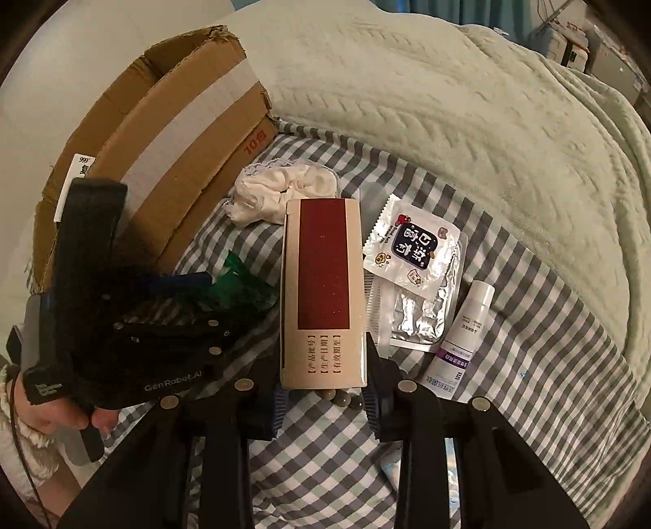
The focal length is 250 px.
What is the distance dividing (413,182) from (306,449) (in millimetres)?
216

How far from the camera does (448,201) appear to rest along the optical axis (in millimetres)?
173

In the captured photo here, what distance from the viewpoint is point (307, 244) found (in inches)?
3.83

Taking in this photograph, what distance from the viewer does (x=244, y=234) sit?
20.1 centimetres

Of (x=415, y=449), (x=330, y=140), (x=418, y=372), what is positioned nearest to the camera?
(x=415, y=449)

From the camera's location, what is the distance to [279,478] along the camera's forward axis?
0.444ft

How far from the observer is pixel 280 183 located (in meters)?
0.192

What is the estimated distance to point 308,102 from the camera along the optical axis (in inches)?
9.51

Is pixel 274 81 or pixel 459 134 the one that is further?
pixel 274 81

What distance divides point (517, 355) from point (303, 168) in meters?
0.223

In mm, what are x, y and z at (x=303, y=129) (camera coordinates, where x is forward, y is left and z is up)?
(221, 21, 142)

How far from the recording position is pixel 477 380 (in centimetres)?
13.8

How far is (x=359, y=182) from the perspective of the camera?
19.5cm

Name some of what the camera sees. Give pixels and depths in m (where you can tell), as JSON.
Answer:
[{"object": "foil pack", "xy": [411, 248], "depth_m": 0.162}, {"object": "white tube", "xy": [460, 346]}, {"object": "pale green knitted blanket", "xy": [448, 102]}, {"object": "white crumpled cloth", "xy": [281, 191], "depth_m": 0.194}, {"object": "open cardboard box", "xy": [163, 155]}]

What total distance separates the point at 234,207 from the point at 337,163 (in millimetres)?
96

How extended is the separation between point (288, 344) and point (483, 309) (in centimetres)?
13.1

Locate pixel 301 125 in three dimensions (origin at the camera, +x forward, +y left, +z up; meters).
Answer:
(0.224, 0.023, 0.149)

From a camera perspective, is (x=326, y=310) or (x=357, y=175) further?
(x=357, y=175)
